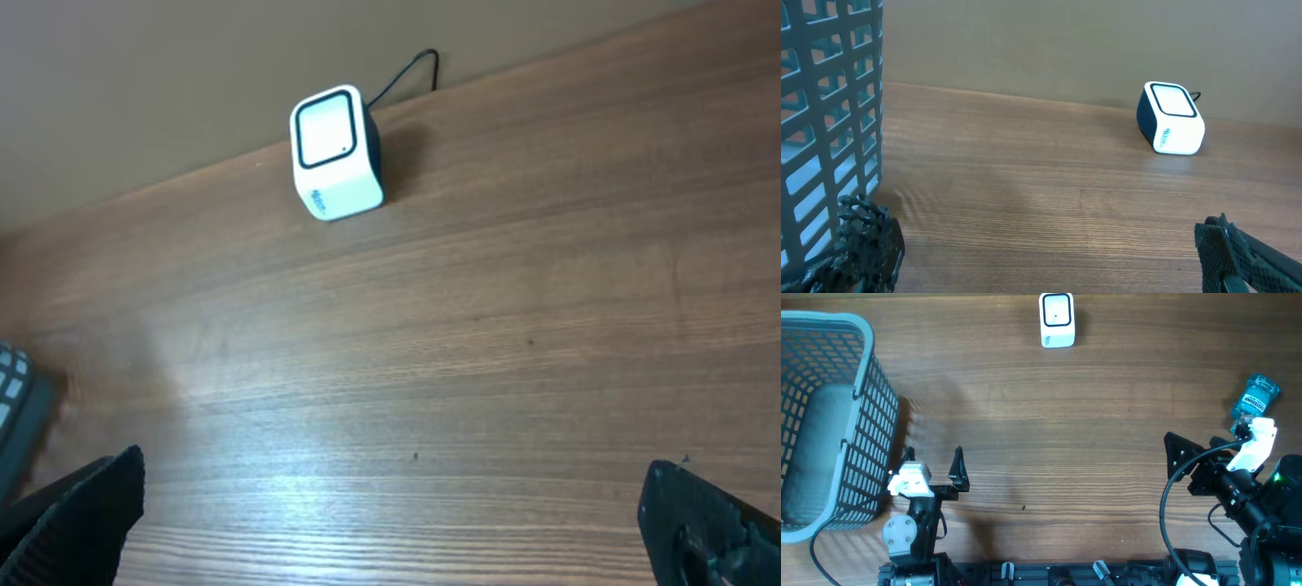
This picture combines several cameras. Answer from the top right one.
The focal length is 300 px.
Operator: Hey, how wide's the scanner at x=1172, y=117, in inches? Return JSON.
Robot: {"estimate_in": 4.6}
Operator: For this image, determine the depth of the scanner at x=1172, y=117. Answer in inches. Return JSON.
Robot: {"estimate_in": 19.2}
